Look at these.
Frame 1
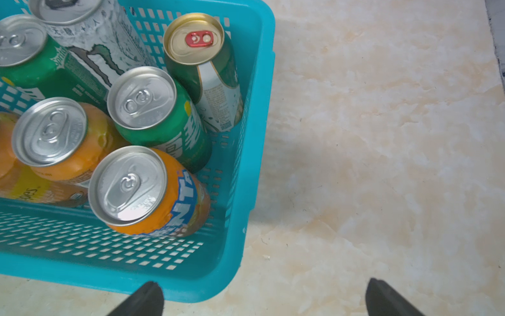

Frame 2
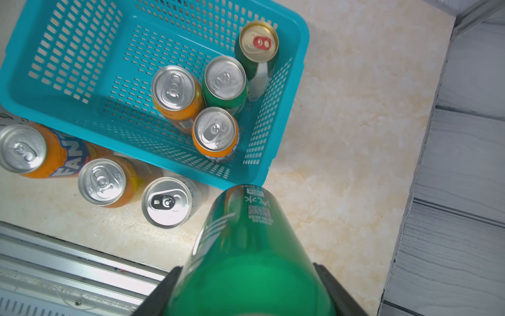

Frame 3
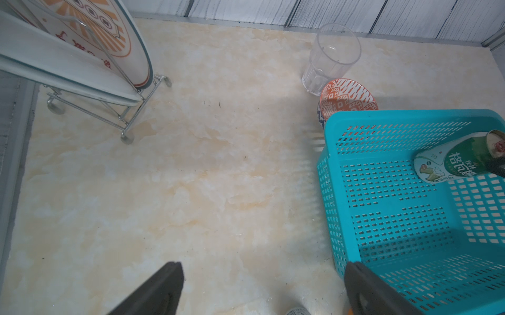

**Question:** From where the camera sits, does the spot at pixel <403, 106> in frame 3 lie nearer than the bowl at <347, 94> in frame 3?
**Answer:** no

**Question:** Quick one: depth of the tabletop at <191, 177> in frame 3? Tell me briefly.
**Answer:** Roughly 28.6 centimetres.

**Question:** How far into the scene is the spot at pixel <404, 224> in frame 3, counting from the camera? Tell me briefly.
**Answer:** About 33.3 centimetres from the camera.

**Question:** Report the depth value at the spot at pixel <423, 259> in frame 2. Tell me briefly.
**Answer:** The depth is 37.7 centimetres.

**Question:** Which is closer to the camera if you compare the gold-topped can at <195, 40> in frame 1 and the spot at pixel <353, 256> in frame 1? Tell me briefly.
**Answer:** the gold-topped can at <195, 40> in frame 1

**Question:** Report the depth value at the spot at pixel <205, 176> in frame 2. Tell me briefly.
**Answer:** 23.6 centimetres, roughly.

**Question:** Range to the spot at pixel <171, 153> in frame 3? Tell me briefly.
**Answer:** Roughly 28.9 centimetres.

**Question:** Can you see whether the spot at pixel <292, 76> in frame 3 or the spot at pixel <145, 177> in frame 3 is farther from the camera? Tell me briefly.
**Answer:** My answer is the spot at pixel <292, 76> in frame 3.

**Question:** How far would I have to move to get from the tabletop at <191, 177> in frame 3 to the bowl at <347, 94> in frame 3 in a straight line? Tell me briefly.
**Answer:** Just about 31.5 centimetres.

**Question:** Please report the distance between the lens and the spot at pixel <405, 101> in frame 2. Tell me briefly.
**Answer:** Depth: 38.9 centimetres.

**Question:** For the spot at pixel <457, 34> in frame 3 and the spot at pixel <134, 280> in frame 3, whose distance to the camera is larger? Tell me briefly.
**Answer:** Probably the spot at pixel <457, 34> in frame 3.

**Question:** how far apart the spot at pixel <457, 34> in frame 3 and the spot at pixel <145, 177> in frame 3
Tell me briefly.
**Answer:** I'd say 84.6 centimetres.

